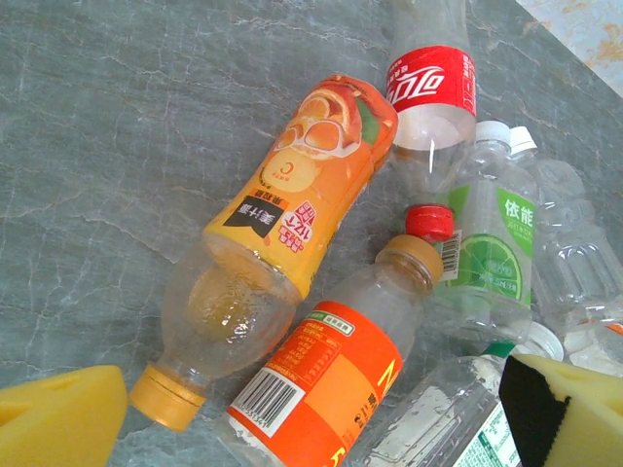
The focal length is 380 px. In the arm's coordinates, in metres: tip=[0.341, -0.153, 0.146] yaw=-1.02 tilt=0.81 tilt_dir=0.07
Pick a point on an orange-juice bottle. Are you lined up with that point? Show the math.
Orange-juice bottle: at (237, 287)
Where the gripper would land, going straight down: (230, 356)
Gap right in the image ≈ 0.000 m
Gap up in the image ≈ 0.029 m
Image right, in the arm's axes = (cos(yaw), sin(yaw)) = (cos(-1.02), sin(-1.02)) = (0.523, -0.852)
Image up, in the arm's axes = (-sin(yaw), cos(yaw)) = (0.852, 0.523)
Move = gap right × image right + gap up × image up = 0.000 × (0.523, -0.852) + 0.029 × (0.852, 0.523) = (0.025, 0.015) m
Goal = tip + move = (0.341, -0.153) + (0.025, 0.015) = (0.366, -0.138) m
Length of the move = √(0.025² + 0.015²) = 0.029 m
Lined up (within 0.02 m)? 0.029 ≥ 0.02, so no
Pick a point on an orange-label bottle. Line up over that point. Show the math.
Orange-label bottle: at (308, 404)
Where the gripper would land, going straight down: (230, 356)
Gap right in the image ≈ 0.034 m
Gap up in the image ≈ -0.021 m
Image right, in the arm's axes = (cos(yaw), sin(yaw)) = (cos(-1.02), sin(-1.02)) = (0.523, -0.852)
Image up, in the arm's axes = (-sin(yaw), cos(yaw)) = (0.852, 0.523)
Move = gap right × image right + gap up × image up = 0.034 × (0.523, -0.852) + (-0.021) × (0.852, 0.523) = (0.000, -0.040) m
Goal = tip + move = (0.341, -0.153) + (0.000, -0.040) = (0.341, -0.193) m
Length of the move = √(0.000² + (-0.040)²) = 0.040 m
Lined up to begin with (within 0.02 m)? 0.040 ≥ 0.02, so no
